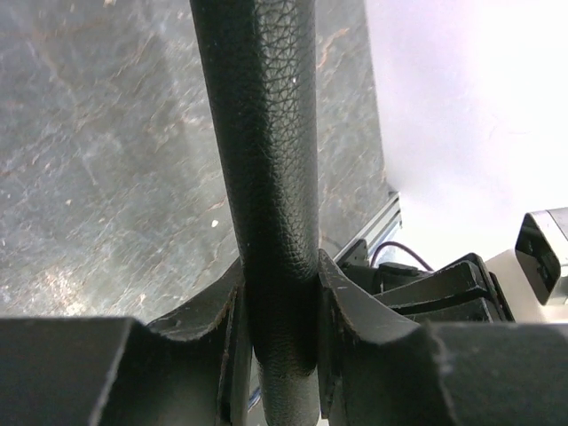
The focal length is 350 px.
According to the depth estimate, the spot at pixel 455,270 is twenty-two centimetres from the camera.
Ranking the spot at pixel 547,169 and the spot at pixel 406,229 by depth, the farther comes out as the spot at pixel 406,229.
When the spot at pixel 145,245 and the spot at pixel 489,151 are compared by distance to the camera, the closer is the spot at pixel 145,245.
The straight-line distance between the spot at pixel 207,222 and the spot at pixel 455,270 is twenty-two centimetres.
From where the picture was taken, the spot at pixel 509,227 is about sixty-eight centimetres away.
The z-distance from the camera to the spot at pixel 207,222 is thirty-four centimetres.
